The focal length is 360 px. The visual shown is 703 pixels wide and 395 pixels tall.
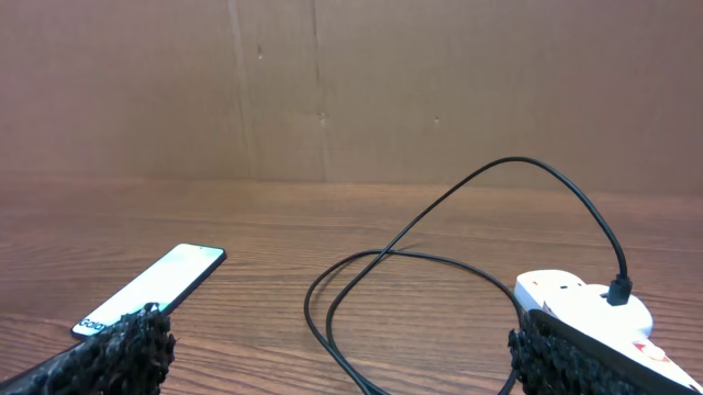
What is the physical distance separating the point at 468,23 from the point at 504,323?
419 mm

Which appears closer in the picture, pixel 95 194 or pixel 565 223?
pixel 565 223

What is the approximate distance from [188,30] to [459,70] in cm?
45.6

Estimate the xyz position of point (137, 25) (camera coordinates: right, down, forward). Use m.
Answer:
(-0.367, -0.297, 0.615)

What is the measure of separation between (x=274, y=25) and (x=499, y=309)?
52.2cm

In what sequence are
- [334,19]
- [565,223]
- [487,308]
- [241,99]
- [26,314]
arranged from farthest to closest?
[241,99]
[334,19]
[565,223]
[26,314]
[487,308]

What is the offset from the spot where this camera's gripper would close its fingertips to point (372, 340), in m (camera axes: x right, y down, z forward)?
(0.023, 0.097, 0.229)

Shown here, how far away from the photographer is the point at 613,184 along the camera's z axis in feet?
1.88

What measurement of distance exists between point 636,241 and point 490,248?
7.25 inches

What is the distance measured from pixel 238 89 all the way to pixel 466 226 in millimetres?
445

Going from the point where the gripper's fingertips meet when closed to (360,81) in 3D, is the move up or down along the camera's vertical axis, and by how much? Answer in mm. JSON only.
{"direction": "up", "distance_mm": 222}

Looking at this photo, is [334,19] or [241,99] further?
[241,99]

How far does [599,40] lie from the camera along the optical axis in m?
0.50

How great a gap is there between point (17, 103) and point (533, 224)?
0.99 metres

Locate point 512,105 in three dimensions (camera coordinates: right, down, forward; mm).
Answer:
(256, -141, 554)

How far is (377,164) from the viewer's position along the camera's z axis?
0.63 metres

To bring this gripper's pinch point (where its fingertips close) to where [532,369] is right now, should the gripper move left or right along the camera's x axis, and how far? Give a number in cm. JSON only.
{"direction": "right", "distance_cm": 4.6}

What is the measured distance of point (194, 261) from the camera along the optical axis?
0.43m

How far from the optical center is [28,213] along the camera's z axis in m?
0.60

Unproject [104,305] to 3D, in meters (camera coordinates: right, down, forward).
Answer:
(-0.255, 0.115, 0.370)

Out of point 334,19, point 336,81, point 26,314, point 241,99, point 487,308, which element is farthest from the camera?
point 241,99

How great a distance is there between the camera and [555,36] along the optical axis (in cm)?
50.7

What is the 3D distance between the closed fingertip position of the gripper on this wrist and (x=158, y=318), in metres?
0.05

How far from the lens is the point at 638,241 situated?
0.44m

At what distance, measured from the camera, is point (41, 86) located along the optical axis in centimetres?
69.9

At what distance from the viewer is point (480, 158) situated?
0.59 m

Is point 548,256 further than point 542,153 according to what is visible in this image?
No
